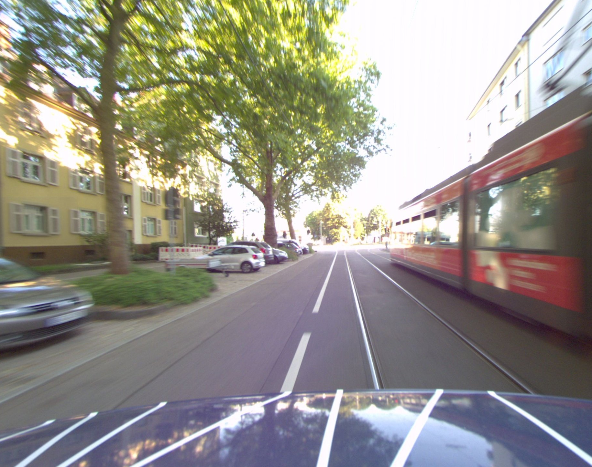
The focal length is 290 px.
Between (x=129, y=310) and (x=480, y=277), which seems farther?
(x=129, y=310)

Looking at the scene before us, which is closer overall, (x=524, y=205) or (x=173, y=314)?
(x=524, y=205)

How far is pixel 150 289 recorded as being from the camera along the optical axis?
25.4 feet

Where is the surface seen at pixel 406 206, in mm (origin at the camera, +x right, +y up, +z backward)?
(5280, 1249, -13273)

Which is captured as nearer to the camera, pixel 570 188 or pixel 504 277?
pixel 570 188

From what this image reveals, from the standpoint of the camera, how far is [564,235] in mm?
3178

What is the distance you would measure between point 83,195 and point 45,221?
10.4 feet

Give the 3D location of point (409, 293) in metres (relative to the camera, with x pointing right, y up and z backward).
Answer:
(3.30, -1.74, -8.00)

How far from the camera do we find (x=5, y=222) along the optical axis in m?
18.0

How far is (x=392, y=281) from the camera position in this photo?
10306mm

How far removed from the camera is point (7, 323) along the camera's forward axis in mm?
4769

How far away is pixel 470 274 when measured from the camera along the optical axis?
597 cm

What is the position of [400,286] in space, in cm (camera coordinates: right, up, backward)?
(353, -175, -926)

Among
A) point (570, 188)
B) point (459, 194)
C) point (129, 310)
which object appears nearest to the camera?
point (570, 188)

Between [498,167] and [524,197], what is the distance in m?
1.01

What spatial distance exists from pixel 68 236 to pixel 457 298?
2334cm

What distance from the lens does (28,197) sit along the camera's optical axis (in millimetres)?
19140

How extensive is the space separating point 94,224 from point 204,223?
15.2 metres

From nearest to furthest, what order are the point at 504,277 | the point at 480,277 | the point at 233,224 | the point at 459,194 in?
the point at 504,277 < the point at 480,277 < the point at 459,194 < the point at 233,224

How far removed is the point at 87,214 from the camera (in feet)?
76.1

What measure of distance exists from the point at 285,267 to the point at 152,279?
10.9 m

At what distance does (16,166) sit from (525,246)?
2359 cm

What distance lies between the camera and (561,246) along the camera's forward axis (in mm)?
3247
